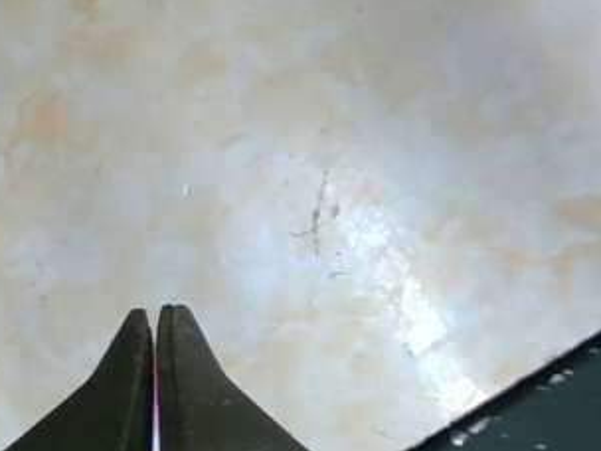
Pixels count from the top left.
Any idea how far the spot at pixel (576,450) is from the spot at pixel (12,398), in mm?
Approx. 218 millimetres
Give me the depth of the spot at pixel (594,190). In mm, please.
Approx. 361 millimetres
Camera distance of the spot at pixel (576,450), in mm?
Approx. 353 millimetres
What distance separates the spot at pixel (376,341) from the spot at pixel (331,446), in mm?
Approx. 43 millimetres
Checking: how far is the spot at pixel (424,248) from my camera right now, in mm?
Approx. 342 millimetres
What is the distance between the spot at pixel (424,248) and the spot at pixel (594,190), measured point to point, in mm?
Approx. 74 millimetres
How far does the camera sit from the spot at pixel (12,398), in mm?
Approx. 300 millimetres
